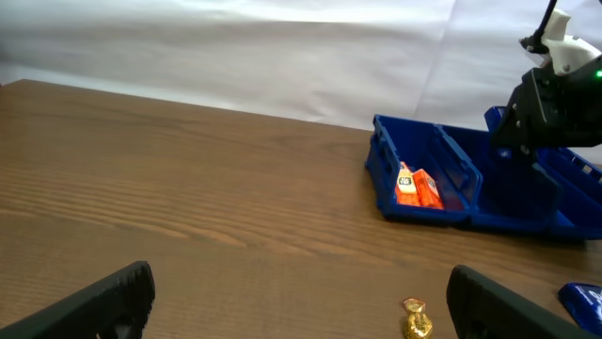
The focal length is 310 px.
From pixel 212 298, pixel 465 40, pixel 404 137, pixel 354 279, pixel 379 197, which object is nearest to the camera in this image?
pixel 212 298

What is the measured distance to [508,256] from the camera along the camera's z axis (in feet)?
1.182

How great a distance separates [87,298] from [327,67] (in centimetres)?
53.3

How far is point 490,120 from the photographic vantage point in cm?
41.9

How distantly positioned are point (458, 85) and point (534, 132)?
0.887 feet

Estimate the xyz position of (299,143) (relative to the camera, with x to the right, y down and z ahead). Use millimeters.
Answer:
(9, -47, 533)

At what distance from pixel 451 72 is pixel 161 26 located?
524 mm

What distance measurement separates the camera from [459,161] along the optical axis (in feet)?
1.250

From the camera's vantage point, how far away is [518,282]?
1.078 ft

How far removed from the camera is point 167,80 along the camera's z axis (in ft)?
1.941

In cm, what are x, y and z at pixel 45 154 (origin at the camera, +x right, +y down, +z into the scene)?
(-33.7, -2.1, 40.9)

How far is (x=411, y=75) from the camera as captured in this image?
0.542 meters

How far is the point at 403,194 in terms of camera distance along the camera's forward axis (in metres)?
0.394

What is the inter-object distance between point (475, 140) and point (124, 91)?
2.128 ft

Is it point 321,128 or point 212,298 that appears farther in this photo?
point 321,128

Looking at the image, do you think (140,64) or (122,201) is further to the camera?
(140,64)

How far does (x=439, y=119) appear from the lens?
584 mm

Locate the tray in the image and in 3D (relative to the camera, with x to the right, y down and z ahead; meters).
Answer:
(424,212), at (0.156, 0.050, 0.365)
